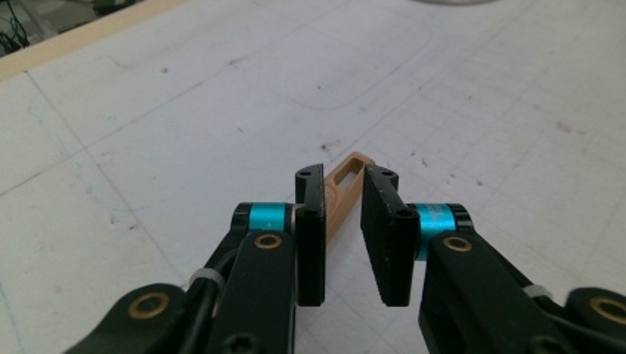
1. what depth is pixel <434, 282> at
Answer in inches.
Estimated at 2.7 in.
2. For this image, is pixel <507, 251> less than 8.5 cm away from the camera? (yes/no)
No
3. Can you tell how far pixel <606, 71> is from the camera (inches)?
Looks like 8.8 in.
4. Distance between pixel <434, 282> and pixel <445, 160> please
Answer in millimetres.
I'd say 130 mm.
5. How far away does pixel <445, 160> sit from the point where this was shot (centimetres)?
Pixel <445, 160> sits about 18.4 cm away.
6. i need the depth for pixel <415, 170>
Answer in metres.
It's roughly 0.181 m from the lens.
